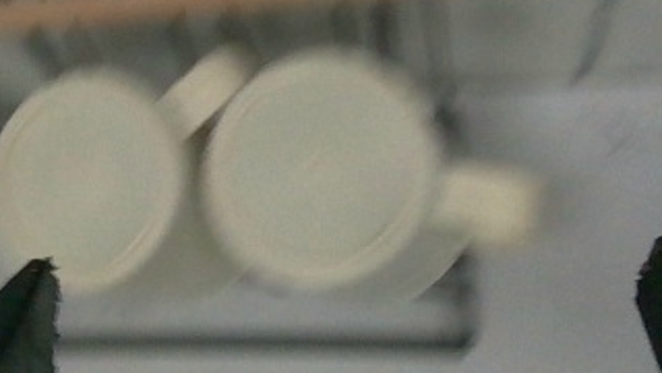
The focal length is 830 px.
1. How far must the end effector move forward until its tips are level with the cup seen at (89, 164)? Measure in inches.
5.6 inches ahead.
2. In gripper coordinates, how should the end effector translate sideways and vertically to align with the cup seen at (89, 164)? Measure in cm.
Move the gripper 5.9 centimetres to the left and 8.9 centimetres down.
